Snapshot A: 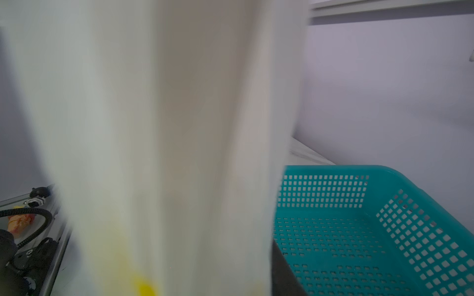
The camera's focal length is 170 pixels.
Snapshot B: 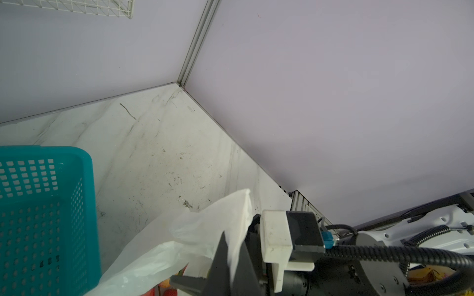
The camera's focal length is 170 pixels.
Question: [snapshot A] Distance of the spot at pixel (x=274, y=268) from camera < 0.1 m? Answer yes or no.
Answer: yes

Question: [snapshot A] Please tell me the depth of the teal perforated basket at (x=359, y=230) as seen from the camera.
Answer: 0.345 m

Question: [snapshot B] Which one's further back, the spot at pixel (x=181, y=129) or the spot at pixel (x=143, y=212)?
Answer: the spot at pixel (x=181, y=129)

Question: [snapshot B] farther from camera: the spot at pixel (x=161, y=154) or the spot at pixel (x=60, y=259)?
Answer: the spot at pixel (x=161, y=154)

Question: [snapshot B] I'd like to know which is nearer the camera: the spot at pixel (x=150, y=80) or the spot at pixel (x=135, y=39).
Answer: the spot at pixel (x=135, y=39)

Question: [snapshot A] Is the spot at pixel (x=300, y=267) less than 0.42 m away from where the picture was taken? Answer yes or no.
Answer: yes

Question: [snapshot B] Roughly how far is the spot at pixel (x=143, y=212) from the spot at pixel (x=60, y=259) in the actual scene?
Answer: 0.141 m

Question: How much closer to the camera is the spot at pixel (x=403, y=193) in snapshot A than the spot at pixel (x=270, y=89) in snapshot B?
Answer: 0.332 m

